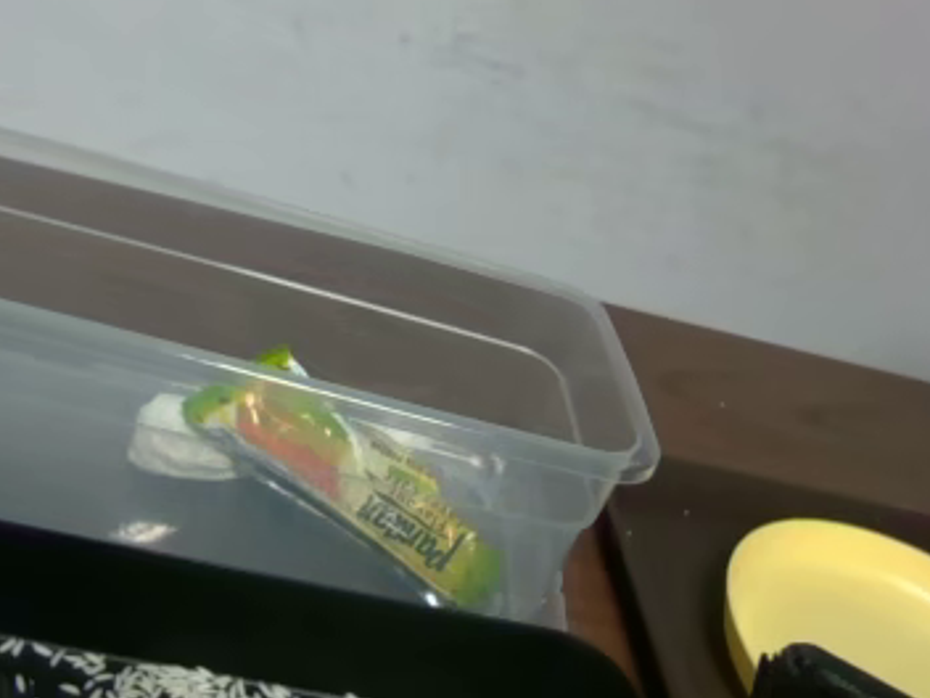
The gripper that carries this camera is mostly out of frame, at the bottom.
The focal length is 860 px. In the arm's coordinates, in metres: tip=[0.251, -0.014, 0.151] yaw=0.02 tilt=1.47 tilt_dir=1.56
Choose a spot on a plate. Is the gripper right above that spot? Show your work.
Plate: pixel (833, 588)
Spot straight below the gripper: below the image
Error right in the image ≈ 0.268 m
Error up in the image ≈ 0.231 m
Image right, in the arm's axes = (cos(yaw), sin(yaw)) = (cos(0.02), sin(0.02)) = (1.000, 0.020)
Image up, in the arm's axes = (-sin(yaw), cos(yaw)) = (-0.020, 1.000)
Move = error right × image right + error up × image up = 0.268 × (1.000, 0.020) + 0.231 × (-0.020, 1.000) = (0.263, 0.236) m
New position = tip + move = (0.251, -0.014) + (0.263, 0.236) = (0.514, 0.222) m
Distance to move = √(0.263² + 0.236²) = 0.353 m
Lined up (within 0.02 m)? 0.353 ≥ 0.02, so no
